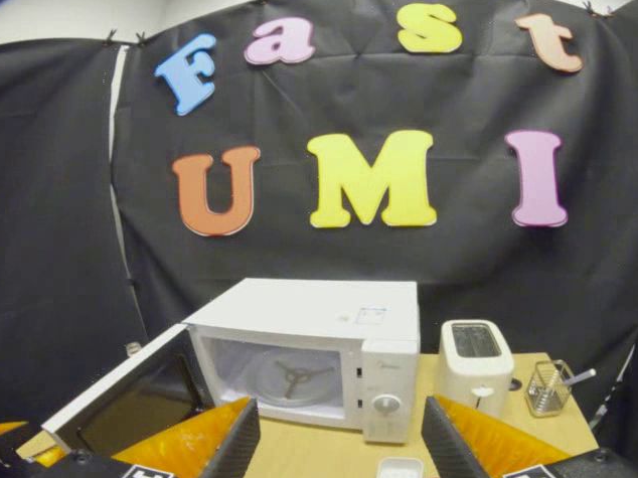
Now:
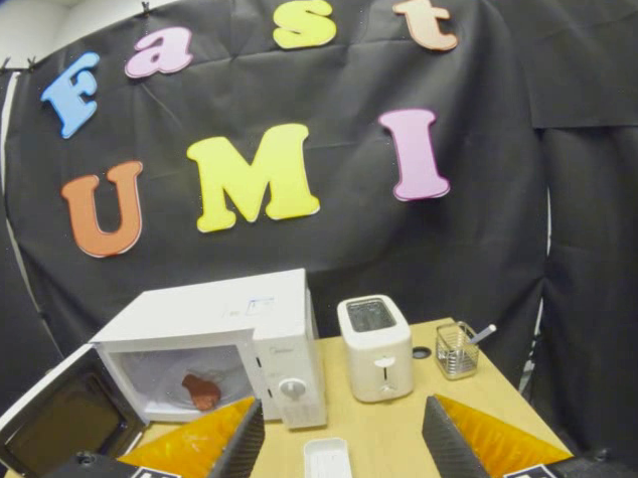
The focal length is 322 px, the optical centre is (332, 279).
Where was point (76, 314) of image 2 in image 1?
[171, 289]
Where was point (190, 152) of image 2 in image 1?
[311, 145]
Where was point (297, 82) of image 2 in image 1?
[423, 87]
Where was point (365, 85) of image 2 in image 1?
[492, 99]
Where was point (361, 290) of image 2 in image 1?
[465, 310]
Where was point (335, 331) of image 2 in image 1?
[434, 349]
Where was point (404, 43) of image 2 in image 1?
[530, 60]
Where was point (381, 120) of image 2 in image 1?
[508, 138]
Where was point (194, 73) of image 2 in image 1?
[318, 66]
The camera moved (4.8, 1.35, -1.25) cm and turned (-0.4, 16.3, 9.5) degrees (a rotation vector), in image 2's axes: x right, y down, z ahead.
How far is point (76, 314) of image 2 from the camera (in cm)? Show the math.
Same point in image 1: (171, 289)
Lens distortion: too large to triangulate
Depth by eye ~ 89.2 cm
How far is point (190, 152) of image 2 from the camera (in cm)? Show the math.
Same point in image 1: (311, 145)
Lens distortion: too large to triangulate
Depth by eye ~ 82.5 cm
